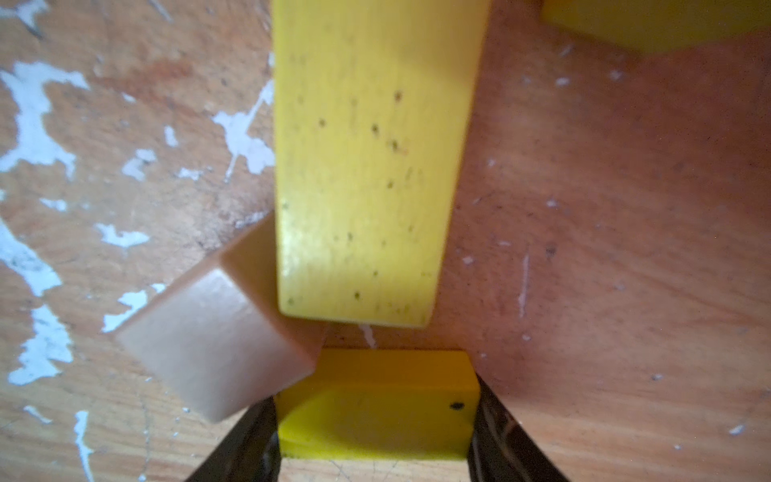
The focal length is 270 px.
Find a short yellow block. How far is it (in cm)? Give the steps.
Pixel: (381, 404)
Edges: (275, 403), (476, 406)
Size in pixels = √((476 − 275)² + (406 − 403)²) = 201 px
Real size ≈ 6.0 cm
Depth = focal length × real size / size in pixels = 270 × 6.0 / 201 = 8.1 cm
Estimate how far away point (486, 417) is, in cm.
7.7
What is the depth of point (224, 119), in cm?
6.8
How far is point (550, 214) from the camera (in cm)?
7.7
